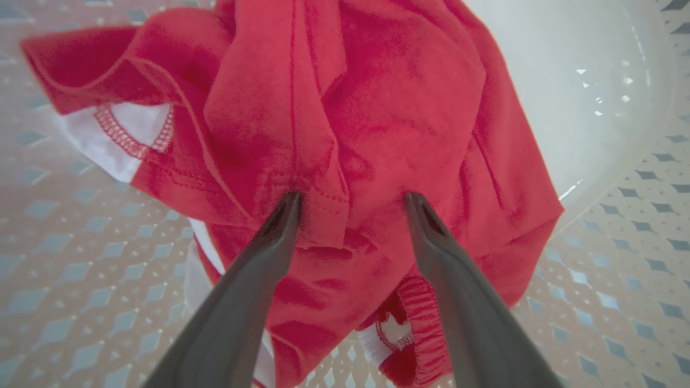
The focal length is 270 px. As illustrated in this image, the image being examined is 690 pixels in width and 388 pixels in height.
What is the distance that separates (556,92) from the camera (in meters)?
0.140

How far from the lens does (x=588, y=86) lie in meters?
0.138

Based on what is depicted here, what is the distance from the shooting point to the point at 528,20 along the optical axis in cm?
12.8

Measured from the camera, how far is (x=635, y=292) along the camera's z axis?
17.0cm

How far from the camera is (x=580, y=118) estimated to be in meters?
0.146

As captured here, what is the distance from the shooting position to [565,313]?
0.578 feet

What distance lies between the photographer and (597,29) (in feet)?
0.412

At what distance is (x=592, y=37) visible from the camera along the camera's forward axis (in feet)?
0.417

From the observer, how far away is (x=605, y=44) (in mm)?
128

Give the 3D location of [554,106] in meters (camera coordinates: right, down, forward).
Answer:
(0.118, -0.045, 0.144)
